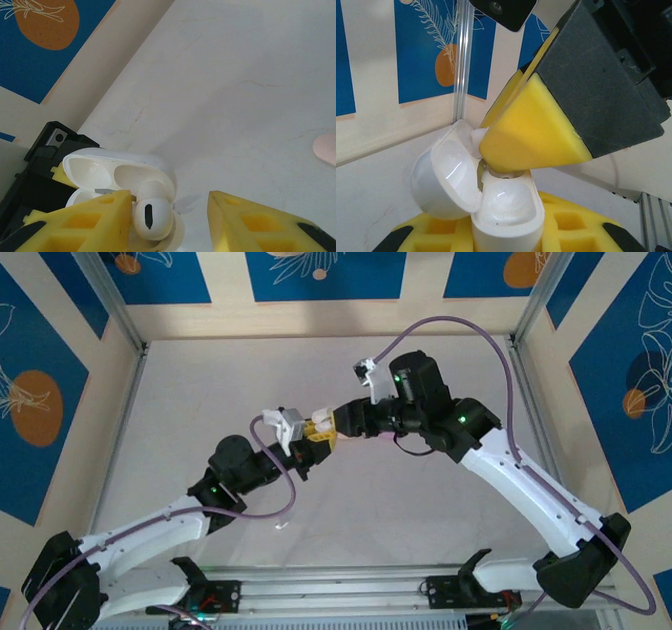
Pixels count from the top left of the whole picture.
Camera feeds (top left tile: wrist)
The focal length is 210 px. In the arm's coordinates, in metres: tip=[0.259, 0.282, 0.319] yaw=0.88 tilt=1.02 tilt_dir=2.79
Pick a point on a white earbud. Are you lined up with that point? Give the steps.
White earbud: at (151, 215)
Going straight down, the gripper lands at: (260, 221)
Offset right in the image ≈ -0.006 m
Offset up in the image ≈ -0.007 m, after correcting for the viewing angle (in raw pixels, the point is above the landing spot)
Image right, in the arm's axes = (cos(yaw), sin(yaw)) = (cos(0.88), sin(0.88)) = (0.637, 0.771)
Image up, in the arm's axes = (-sin(yaw), cos(yaw)) = (-0.771, 0.637)
Move = offset right × image right + offset up × image up = -0.006 × (0.637, 0.771) + (-0.007) × (-0.771, 0.637) = (0.002, -0.009) m
Target = tip + move = (0.259, 0.282) + (0.002, -0.009) = (0.261, 0.273) m
Length of the move = √(0.002² + (-0.009)²) = 0.009 m
Lined up (within 0.02 m)? 0.009 < 0.02, so yes
